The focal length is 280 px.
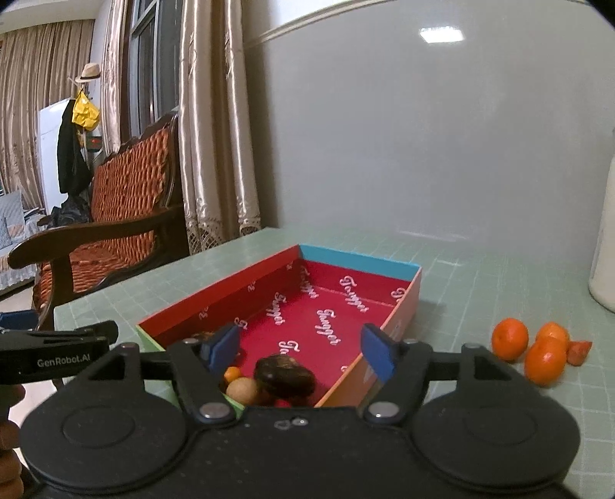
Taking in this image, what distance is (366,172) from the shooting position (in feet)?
1.853

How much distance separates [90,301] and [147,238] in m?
0.538

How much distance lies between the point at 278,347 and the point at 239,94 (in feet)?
2.077

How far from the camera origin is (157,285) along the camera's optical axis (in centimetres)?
41.5

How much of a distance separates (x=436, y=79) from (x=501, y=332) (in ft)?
1.465

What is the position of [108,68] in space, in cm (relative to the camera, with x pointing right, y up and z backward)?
(-136.7, 136.4, -133.9)

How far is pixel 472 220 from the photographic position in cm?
44.8

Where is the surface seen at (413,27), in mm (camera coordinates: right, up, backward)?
(217, 450, -384)

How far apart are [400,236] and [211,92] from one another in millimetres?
584

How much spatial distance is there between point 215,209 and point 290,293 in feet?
1.436

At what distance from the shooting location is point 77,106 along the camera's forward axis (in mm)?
1542

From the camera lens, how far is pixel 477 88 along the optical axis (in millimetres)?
360

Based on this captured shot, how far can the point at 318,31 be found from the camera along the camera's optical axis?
0.512 m

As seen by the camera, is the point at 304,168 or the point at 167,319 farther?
the point at 304,168

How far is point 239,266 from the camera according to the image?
0.474 meters

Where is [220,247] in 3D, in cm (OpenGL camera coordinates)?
(-17.0, 2.8, -58.8)

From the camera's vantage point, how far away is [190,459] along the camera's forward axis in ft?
0.132

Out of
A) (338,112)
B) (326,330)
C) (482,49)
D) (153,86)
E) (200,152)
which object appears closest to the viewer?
(326,330)

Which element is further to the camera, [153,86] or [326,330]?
[153,86]

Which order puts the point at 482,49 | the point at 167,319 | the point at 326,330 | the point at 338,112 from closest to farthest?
the point at 167,319 → the point at 326,330 → the point at 482,49 → the point at 338,112

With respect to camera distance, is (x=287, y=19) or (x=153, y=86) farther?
(x=153, y=86)

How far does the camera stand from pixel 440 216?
0.488 meters

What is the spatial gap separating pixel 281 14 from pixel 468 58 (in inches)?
20.49
